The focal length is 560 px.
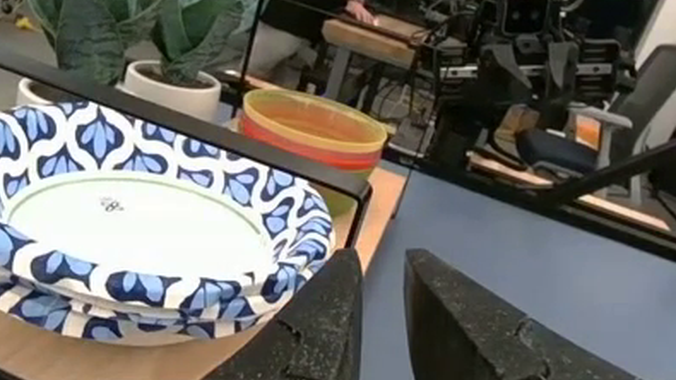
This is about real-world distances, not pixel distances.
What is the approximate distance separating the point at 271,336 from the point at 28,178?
10.71 inches

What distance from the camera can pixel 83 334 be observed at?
0.692 ft

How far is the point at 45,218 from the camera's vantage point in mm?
281

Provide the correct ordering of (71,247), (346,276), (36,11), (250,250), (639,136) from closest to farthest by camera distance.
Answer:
(346,276) < (71,247) < (250,250) < (36,11) < (639,136)

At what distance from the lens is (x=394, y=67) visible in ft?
6.693

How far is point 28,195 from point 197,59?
303mm

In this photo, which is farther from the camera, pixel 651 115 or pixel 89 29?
pixel 651 115

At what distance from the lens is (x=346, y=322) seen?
2.93 inches

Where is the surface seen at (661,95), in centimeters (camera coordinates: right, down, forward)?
(135.9, -40.0, 232.2)

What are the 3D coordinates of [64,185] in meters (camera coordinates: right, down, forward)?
(-0.155, -0.002, 0.310)

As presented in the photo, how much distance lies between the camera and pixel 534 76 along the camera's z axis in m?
0.580

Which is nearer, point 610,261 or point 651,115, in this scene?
point 610,261

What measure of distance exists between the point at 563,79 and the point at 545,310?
229 millimetres

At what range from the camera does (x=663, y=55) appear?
2.442 m

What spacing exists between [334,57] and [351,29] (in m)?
0.181

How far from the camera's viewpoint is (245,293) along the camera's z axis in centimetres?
23.0

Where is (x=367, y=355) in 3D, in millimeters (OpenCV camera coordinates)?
(20, 113, 383)

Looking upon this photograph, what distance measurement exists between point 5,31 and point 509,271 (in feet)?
12.505

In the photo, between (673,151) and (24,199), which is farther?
(673,151)

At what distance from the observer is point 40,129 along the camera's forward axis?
11.77 inches

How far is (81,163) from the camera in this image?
325mm

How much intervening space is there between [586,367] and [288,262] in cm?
19.9

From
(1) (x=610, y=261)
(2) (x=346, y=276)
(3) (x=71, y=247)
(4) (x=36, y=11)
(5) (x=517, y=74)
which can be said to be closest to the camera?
(2) (x=346, y=276)
